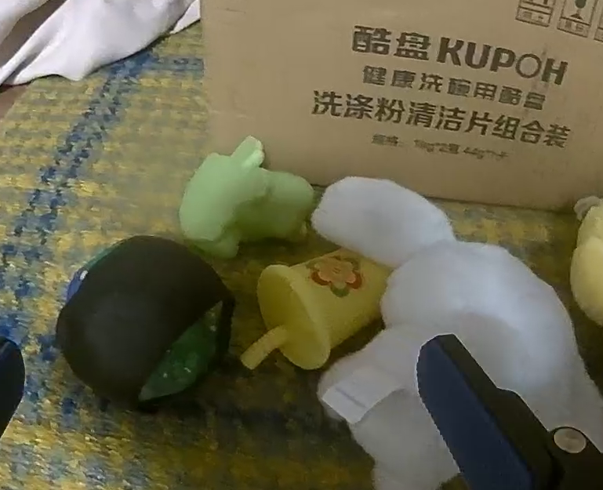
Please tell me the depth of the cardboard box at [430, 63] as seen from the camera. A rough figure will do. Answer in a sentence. Its depth is about 0.20 meters.
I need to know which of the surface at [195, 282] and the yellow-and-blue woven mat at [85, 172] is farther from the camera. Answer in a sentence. The yellow-and-blue woven mat at [85, 172] lies farther out.
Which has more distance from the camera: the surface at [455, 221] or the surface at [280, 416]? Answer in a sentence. I think the surface at [455, 221].
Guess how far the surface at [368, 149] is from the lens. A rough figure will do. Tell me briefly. 0.24 meters from the camera.
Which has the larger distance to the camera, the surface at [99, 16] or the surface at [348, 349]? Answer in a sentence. I'd go with the surface at [99, 16].
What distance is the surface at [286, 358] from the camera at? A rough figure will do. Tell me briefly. Around 0.19 meters.
